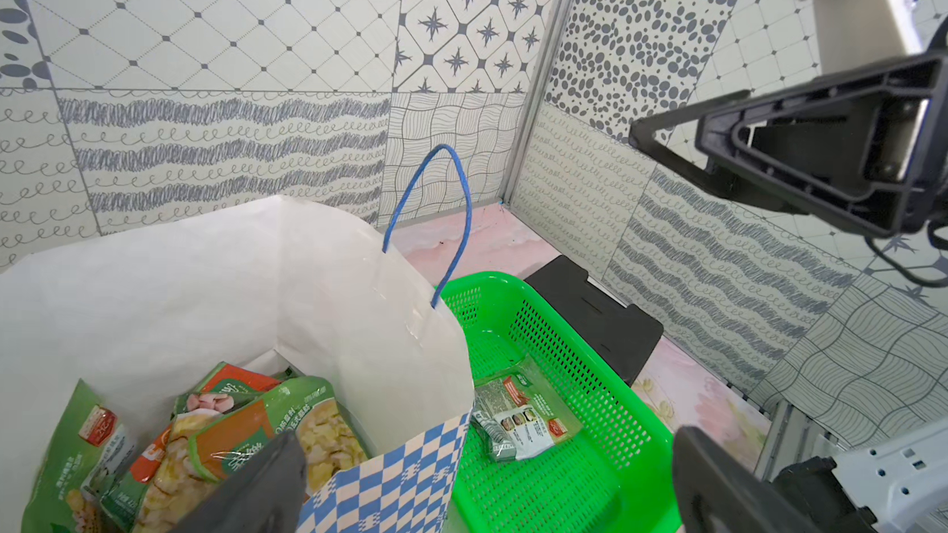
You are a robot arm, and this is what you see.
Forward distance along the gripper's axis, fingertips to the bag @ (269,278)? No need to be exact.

~0.26 m.

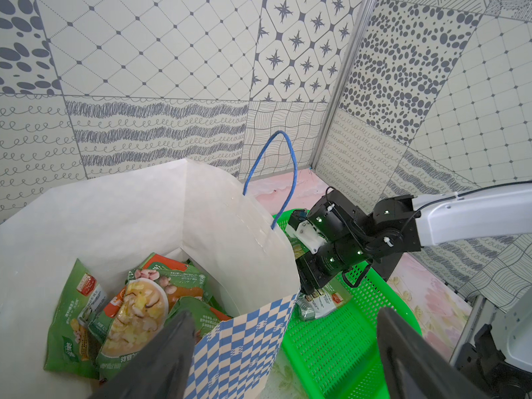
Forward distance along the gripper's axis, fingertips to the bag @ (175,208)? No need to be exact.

~0.27 m.

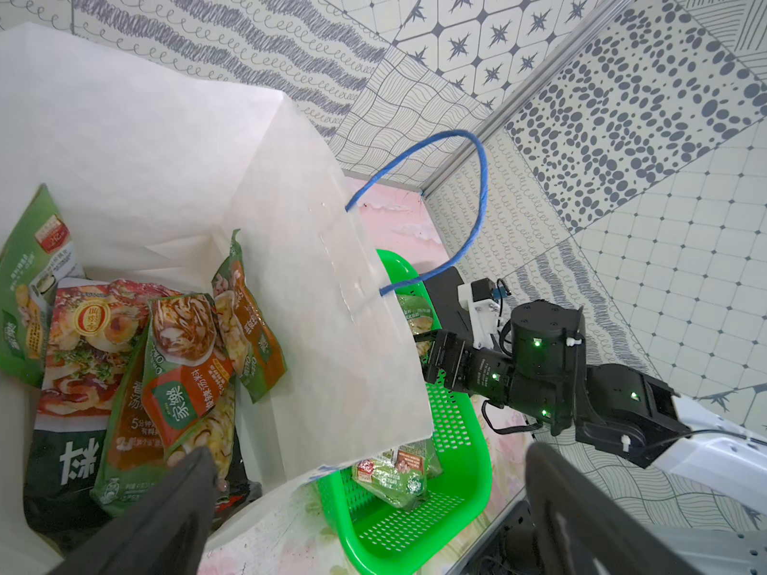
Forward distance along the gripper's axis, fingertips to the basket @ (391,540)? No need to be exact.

~0.14 m.

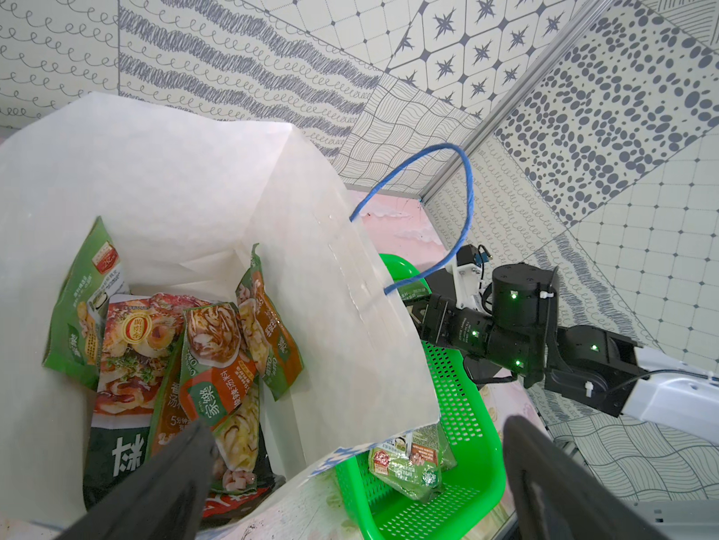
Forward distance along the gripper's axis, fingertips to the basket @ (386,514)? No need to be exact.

~0.16 m.

